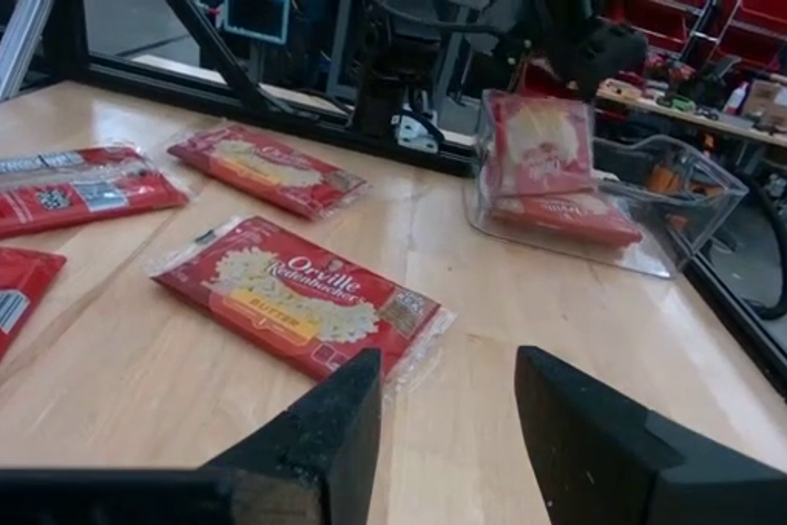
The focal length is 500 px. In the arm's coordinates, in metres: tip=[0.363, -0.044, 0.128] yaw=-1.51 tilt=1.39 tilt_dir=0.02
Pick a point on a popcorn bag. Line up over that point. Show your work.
Popcorn bag: at (536, 142)
Going straight down, the gripper lands: below the image
Gap right in the image ≈ 0.129 m
Gap up in the image ≈ 0.384 m
Image right, in the arm's axes = (cos(yaw), sin(yaw)) = (cos(-1.51), sin(-1.51)) = (0.061, -0.998)
Image up, in the arm's axes = (-sin(yaw), cos(yaw)) = (0.998, 0.061)
Move = gap right · image right + gap up · image up = 0.129 · (0.061, -0.998) + 0.384 · (0.998, 0.061) = (0.391, -0.105) m
Goal = tip + move = (0.363, -0.044) + (0.391, -0.105) = (0.754, -0.149) m
Distance to move = √(0.391² + (-0.105)²) = 0.405 m
Already lined up (within 0.02 m)? 0.405 ≥ 0.02, so no
